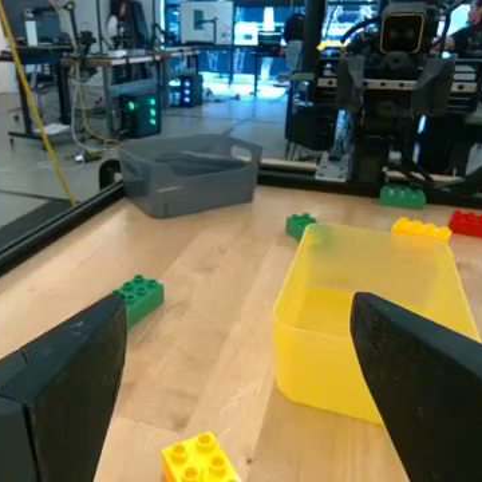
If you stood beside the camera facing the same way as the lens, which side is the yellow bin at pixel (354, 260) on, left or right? Right.
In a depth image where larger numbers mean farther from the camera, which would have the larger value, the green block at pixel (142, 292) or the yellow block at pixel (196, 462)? The green block.
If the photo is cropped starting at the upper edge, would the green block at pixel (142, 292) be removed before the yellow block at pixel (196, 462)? Yes.
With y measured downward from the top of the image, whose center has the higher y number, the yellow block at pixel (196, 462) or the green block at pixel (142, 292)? The yellow block.
